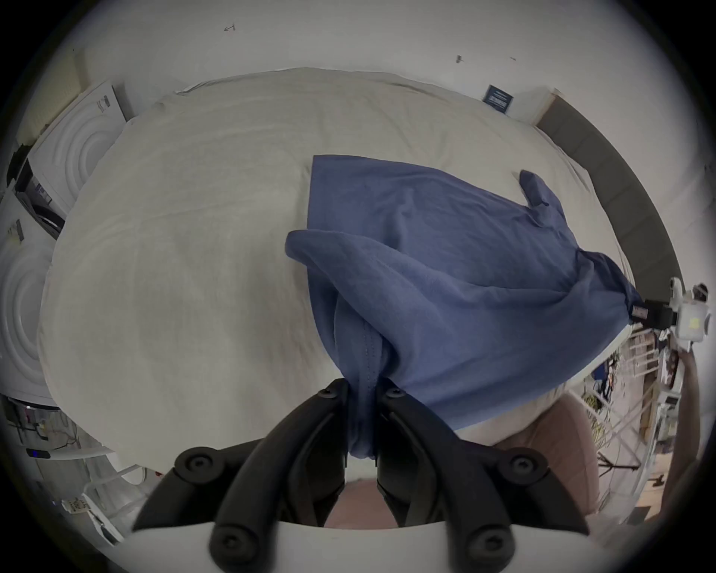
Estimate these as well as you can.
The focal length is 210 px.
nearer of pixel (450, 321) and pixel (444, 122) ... pixel (450, 321)
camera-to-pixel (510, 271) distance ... 25.7 centimetres
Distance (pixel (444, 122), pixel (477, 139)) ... 9.9 centimetres
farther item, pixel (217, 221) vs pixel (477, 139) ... pixel (477, 139)
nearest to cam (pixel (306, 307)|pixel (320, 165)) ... pixel (306, 307)
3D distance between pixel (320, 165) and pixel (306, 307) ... 20.9 centimetres
